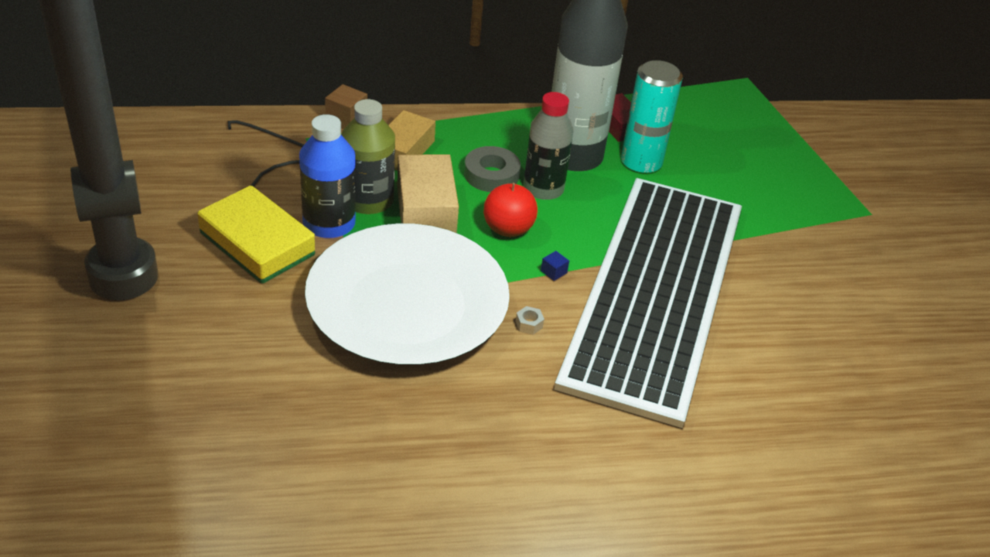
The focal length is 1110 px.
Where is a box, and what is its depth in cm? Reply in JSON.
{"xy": [427, 191], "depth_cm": 123.7}
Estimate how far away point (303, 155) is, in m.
1.180
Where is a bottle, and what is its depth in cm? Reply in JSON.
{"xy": [371, 157], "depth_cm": 121.7}
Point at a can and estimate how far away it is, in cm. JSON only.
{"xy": [650, 116], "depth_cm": 130.9}
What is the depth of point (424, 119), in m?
1.363
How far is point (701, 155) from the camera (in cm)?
140.9
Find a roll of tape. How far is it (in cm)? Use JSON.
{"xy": [493, 160], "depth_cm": 134.8}
